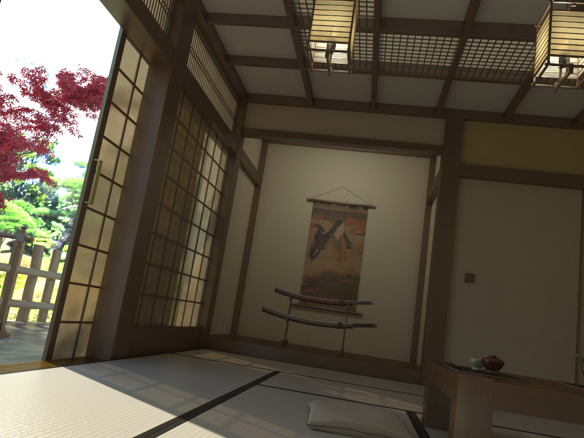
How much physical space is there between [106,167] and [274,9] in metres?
1.99

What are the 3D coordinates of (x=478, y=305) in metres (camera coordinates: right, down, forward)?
(1.93, 0.89, 5.24)

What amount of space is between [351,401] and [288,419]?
994 millimetres

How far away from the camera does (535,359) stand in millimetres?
5054

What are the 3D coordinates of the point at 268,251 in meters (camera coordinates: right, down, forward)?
(-0.33, 0.45, 7.06)

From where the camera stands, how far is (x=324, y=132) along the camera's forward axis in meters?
5.86

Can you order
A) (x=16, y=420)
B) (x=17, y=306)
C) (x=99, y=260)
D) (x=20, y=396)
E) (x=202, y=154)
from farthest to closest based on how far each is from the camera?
(x=17, y=306) > (x=202, y=154) > (x=99, y=260) > (x=20, y=396) > (x=16, y=420)

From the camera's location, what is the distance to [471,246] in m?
5.37

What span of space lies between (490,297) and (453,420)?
3605 millimetres

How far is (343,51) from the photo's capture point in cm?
256

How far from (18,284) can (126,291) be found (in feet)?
23.4

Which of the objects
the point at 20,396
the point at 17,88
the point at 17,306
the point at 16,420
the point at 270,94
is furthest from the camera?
the point at 17,88

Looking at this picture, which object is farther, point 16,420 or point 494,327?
point 494,327

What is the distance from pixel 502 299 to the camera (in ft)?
17.1

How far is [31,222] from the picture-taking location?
31.7 ft

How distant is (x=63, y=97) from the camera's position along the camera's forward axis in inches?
286

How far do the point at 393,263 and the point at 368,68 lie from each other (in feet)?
9.30

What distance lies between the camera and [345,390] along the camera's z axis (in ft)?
12.1

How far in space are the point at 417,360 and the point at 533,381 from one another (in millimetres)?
4183

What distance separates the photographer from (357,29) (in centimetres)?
427

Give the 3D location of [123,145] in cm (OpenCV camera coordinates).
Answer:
(-124, -54, 372)

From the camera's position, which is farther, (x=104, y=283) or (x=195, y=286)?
(x=195, y=286)
